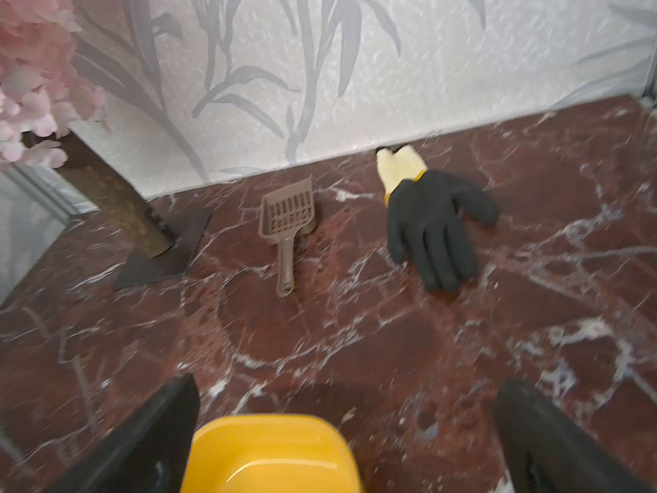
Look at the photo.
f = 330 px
[request] In the approach direction, what's the distance between the fingertips and the marble seen at column 639, row 299?
[reply] Approx. 0.177 m.
[request] lateral offset of the marble seen at column 639, row 299 from the gripper fingers?
[reply] My estimate is 0.272 m right.
